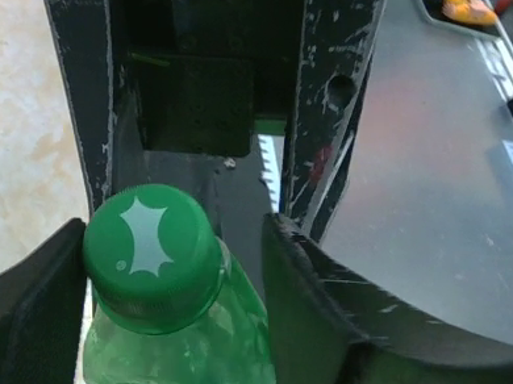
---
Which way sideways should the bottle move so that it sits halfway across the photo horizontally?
Right
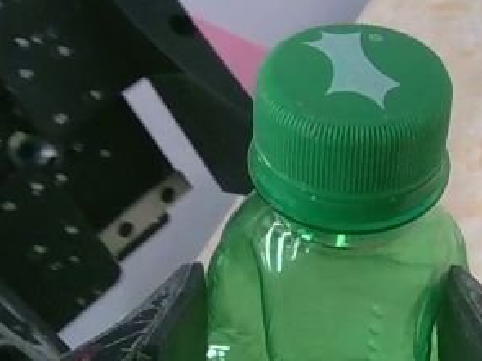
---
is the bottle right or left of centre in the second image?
Right
